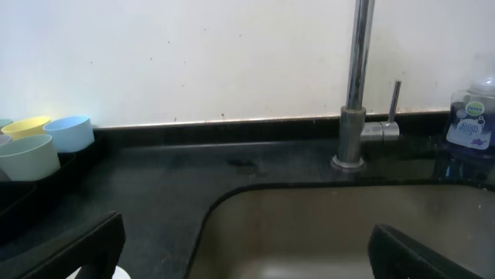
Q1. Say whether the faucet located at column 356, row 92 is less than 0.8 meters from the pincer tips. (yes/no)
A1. yes

